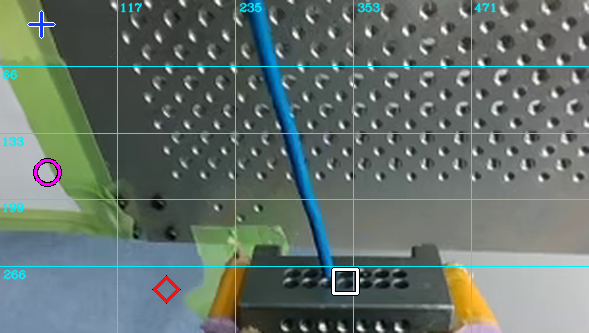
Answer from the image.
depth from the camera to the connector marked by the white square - 0.115 meters
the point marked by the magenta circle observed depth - 0.435 meters
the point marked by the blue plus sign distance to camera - 0.354 meters
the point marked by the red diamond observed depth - 0.591 meters
